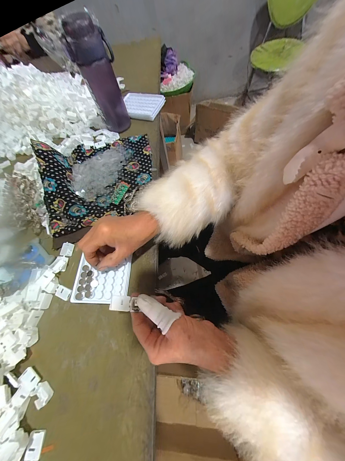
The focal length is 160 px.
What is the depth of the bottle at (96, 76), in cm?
39.7
